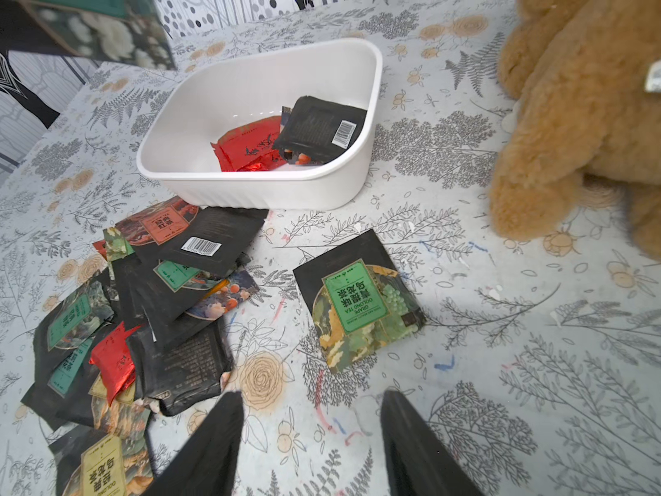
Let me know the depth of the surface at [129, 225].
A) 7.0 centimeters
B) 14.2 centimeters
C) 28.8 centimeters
C

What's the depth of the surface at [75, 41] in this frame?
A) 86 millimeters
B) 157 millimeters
B

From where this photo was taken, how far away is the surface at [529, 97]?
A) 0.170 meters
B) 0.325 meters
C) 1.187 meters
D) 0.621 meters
A

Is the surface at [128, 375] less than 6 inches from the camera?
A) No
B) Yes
A

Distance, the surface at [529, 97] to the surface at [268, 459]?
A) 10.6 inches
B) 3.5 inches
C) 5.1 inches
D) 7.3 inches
A

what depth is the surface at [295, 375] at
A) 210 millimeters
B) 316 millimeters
A

